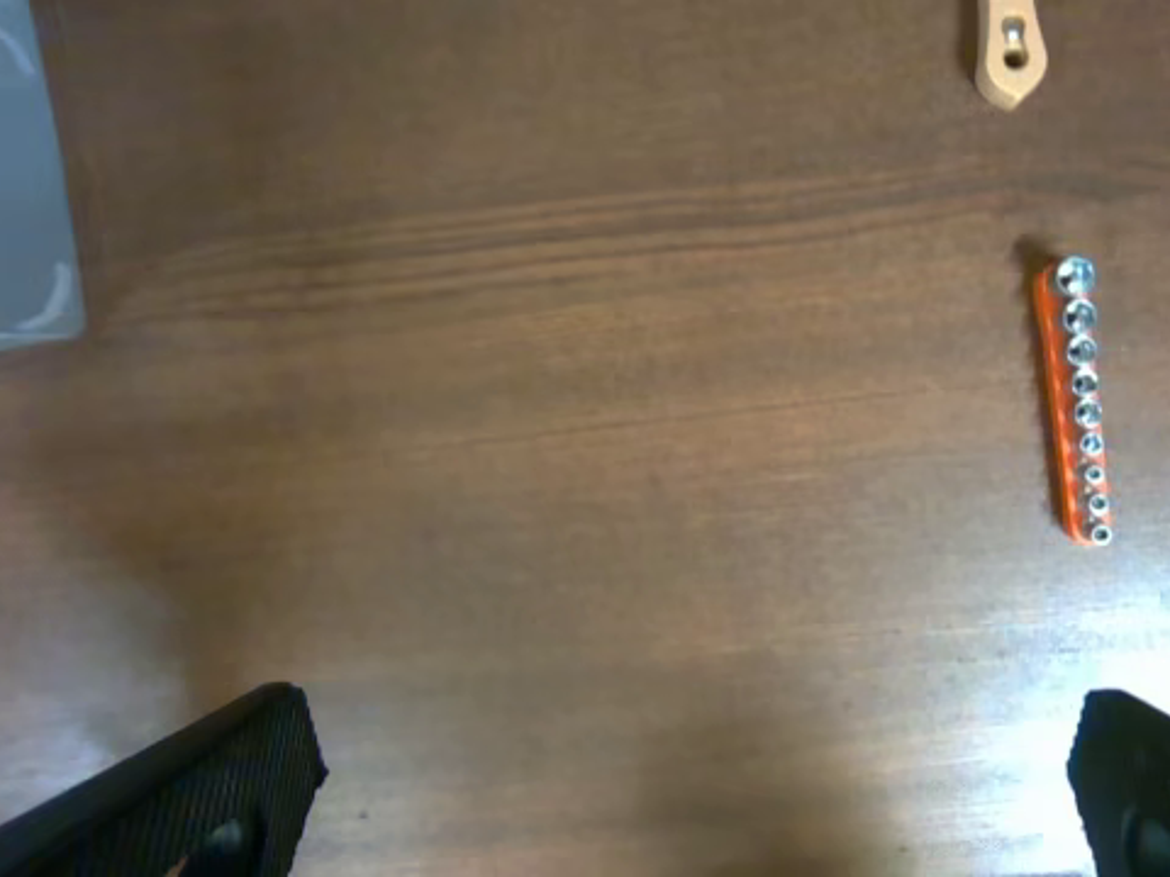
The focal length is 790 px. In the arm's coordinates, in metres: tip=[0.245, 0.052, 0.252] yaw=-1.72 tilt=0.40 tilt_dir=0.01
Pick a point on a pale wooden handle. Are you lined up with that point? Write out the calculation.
Pale wooden handle: pixel (1015, 59)
Going straight down, the gripper lands at: (727, 495)
Error right in the picture ≈ 0.120 m
Error up in the picture ≈ 0.187 m
Picture right, in the arm's axes = (cos(yaw), sin(yaw)) = (cos(-1.72), sin(-1.72)) = (-0.149, -0.989)
Picture up, in the arm's axes = (-sin(yaw), cos(yaw)) = (0.989, -0.149)
Move = error right * picture right + error up * picture up = 0.120 * (-0.149, -0.989) + 0.187 * (0.989, -0.149) = (0.167, -0.147) m
Goal = tip + move = (0.245, 0.052) + (0.167, -0.147) = (0.412, -0.095) m
Length of the move = sqrt(0.167^2 + (-0.147)^2) = 0.222 m
Lined up (within 0.02 m)? 0.222 >= 0.02, so no
